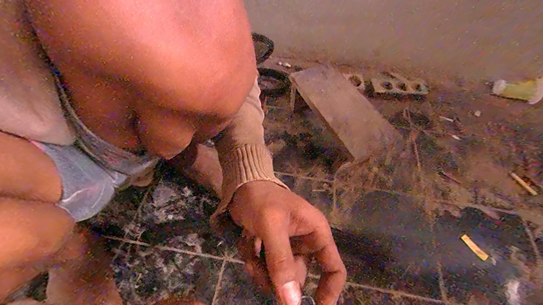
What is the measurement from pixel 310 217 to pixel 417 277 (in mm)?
441

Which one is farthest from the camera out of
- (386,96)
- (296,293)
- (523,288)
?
(386,96)

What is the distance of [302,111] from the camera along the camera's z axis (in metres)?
0.592

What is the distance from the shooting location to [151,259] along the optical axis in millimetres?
439

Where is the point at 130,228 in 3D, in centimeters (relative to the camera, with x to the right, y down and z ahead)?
(-27.3, 14.9, 46.2)

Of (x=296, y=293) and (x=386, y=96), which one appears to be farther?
(x=386, y=96)

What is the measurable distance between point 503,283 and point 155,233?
0.656 metres

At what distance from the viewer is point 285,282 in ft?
0.581

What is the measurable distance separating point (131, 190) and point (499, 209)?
2.521ft

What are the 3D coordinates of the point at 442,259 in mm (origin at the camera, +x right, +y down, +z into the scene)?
(348, 218, 485)

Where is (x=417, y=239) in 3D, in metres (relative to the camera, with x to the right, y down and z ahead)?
(0.315, 0.187, 0.513)

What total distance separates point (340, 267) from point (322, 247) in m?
0.022

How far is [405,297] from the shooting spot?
16.46 inches

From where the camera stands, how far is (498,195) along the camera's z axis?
0.506m

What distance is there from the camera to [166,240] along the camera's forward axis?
46.0cm

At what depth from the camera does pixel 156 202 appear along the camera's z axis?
492 mm

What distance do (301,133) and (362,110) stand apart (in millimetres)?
167

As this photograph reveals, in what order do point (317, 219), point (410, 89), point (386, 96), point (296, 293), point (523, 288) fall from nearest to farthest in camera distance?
1. point (296, 293)
2. point (317, 219)
3. point (523, 288)
4. point (410, 89)
5. point (386, 96)

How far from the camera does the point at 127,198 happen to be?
49.0 cm

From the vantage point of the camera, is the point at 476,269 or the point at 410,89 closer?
the point at 476,269

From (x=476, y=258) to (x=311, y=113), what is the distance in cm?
44.0

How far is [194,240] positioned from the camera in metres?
0.457
